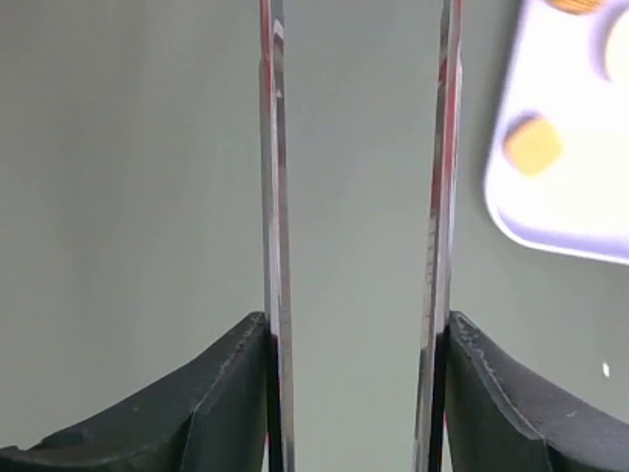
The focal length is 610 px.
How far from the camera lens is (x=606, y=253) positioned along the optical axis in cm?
33.0

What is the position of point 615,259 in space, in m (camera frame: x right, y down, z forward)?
(0.166, 0.013, 0.321)

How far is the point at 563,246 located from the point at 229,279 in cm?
18.5

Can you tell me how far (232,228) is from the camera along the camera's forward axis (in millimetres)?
328

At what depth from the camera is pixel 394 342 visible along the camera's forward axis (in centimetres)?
34.4

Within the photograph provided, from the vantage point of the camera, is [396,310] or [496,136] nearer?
[496,136]

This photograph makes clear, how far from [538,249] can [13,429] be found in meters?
0.319

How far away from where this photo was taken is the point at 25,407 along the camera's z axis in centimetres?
35.3

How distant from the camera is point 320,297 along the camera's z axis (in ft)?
1.106

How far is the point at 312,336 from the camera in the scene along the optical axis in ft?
1.125

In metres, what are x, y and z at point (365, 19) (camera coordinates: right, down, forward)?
(0.026, -0.108, 0.303)

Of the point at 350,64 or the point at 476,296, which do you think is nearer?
the point at 350,64

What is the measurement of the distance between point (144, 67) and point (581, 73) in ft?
0.736

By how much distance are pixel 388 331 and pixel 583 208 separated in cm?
12.9

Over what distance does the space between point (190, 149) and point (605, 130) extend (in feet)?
0.721

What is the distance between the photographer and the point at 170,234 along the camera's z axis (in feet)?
1.080

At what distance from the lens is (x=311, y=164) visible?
1.049 ft

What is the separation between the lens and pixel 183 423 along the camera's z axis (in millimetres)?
80

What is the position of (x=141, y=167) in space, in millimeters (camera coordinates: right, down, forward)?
(-89, -35, 320)

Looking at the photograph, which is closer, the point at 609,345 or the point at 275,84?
the point at 275,84

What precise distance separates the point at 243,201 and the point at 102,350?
0.117 m
